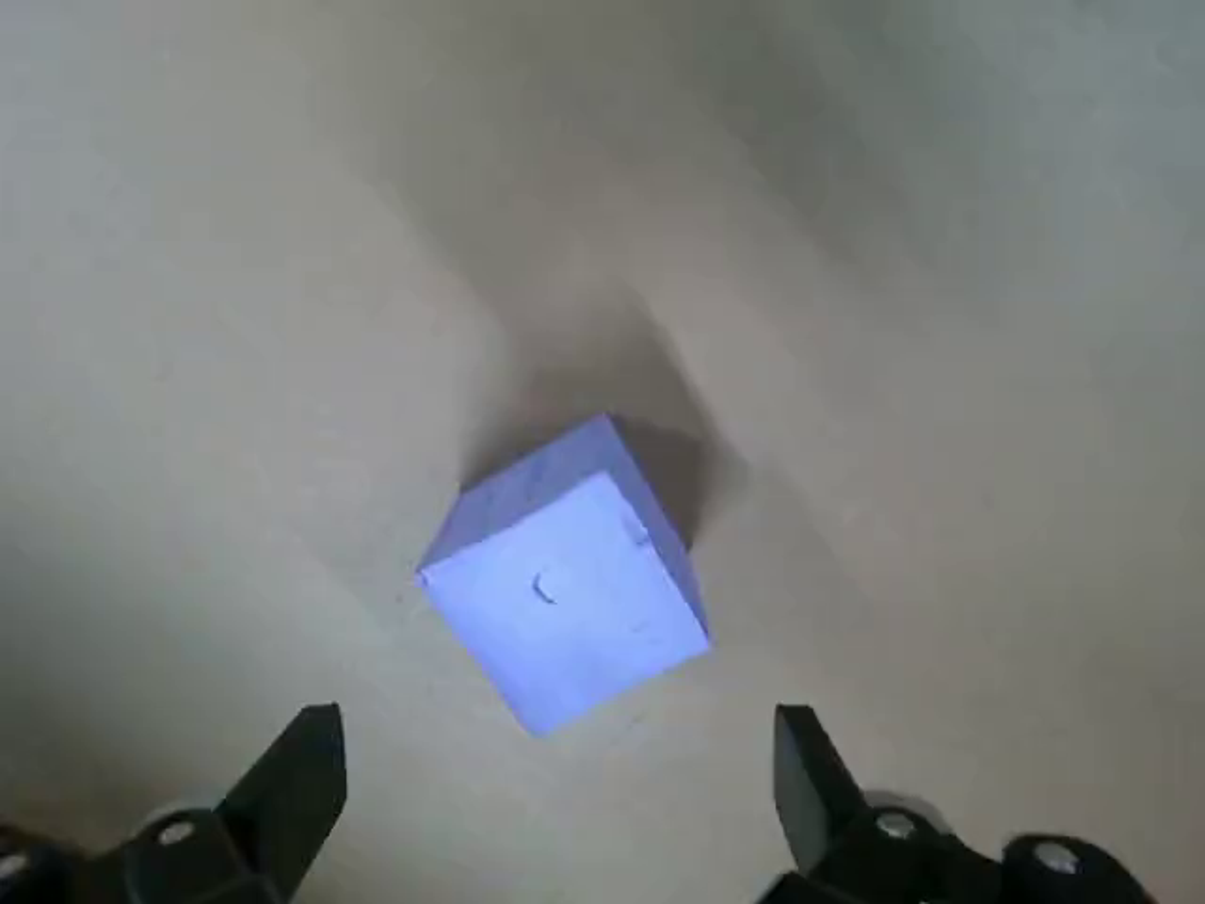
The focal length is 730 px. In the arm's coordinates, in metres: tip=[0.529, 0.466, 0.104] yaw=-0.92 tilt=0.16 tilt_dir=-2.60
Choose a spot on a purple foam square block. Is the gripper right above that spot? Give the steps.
Purple foam square block: pixel (554, 569)
Going straight down, the gripper lands at: (574, 626)
Gap right in the picture ≈ -0.005 m
Gap up in the picture ≈ 0.016 m
Picture right, in the arm's axes = (cos(yaw), sin(yaw)) = (cos(-0.92), sin(-0.92)) = (0.606, -0.796)
Picture up, in the arm's axes = (-sin(yaw), cos(yaw)) = (0.796, 0.606)
Move = gap right · picture right + gap up · picture up = -0.005 · (0.606, -0.796) + 0.016 · (0.796, 0.606) = (0.010, 0.014) m
Goal = tip + move = (0.529, 0.466) + (0.010, 0.014) = (0.539, 0.480) m
Length of the move = √(0.010² + 0.014²) = 0.017 m
Lined up (within 0.02 m)? 0.017 < 0.02, so yes
